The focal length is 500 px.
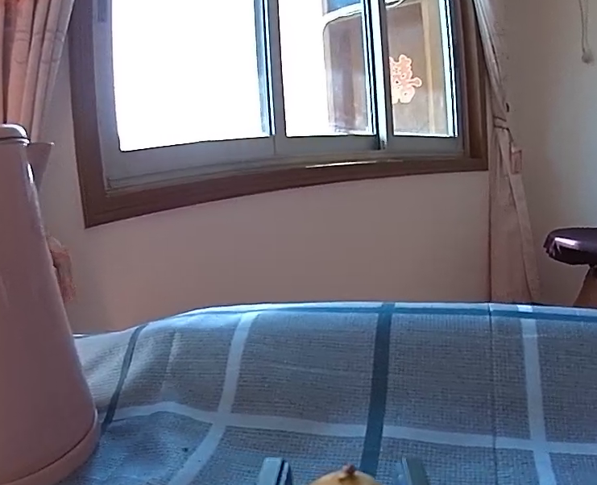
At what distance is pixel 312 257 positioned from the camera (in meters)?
1.515

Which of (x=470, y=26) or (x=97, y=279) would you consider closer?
(x=97, y=279)

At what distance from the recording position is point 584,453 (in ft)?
0.793

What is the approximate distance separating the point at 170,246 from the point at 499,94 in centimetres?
173.0

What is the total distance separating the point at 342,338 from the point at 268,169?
1.077 meters

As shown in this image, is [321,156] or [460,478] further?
[321,156]

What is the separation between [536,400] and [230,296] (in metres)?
1.085

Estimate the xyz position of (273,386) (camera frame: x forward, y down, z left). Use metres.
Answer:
(0.325, 0.097, 0.018)

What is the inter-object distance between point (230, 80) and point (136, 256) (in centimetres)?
59.3

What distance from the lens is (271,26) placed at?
140.9 cm

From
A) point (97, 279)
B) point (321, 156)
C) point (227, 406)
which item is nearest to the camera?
point (227, 406)

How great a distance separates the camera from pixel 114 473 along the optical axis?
0.893 ft

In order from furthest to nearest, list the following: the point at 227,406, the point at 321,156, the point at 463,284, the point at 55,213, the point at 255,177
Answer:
the point at 463,284
the point at 321,156
the point at 255,177
the point at 55,213
the point at 227,406

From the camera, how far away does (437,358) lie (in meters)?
0.316

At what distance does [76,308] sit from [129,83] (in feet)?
1.862

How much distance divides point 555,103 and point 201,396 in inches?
97.45

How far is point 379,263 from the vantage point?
5.713ft

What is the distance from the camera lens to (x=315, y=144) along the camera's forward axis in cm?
157.3

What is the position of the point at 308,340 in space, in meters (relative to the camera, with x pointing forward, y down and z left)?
(0.347, 0.070, -0.007)

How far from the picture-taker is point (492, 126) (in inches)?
87.19

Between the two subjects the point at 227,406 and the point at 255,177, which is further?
the point at 255,177

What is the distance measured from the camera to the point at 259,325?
0.365 meters

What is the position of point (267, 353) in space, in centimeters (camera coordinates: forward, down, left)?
(34.5, 7.8, 2.3)
